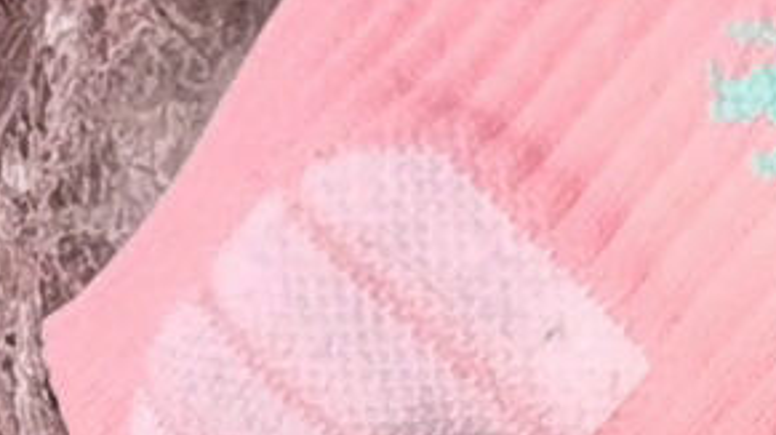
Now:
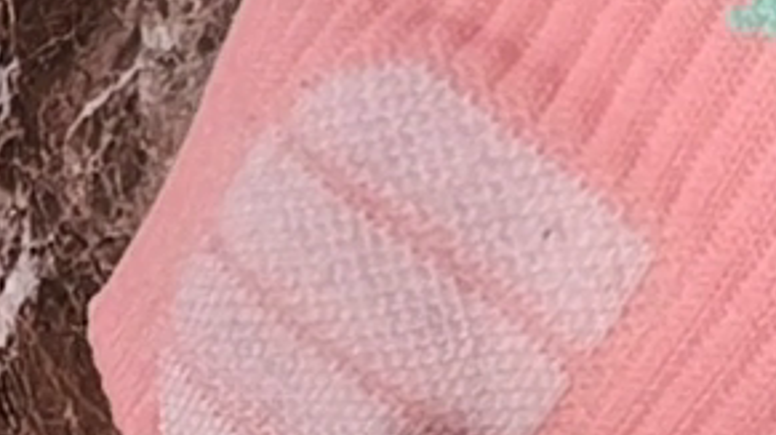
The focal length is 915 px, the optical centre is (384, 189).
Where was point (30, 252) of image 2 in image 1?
out of view
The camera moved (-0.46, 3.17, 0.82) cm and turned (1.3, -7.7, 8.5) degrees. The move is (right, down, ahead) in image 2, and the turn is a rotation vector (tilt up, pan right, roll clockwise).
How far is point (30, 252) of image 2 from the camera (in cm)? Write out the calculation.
In image 1: out of view, so can't triangulate
Depth: about 14.5 cm
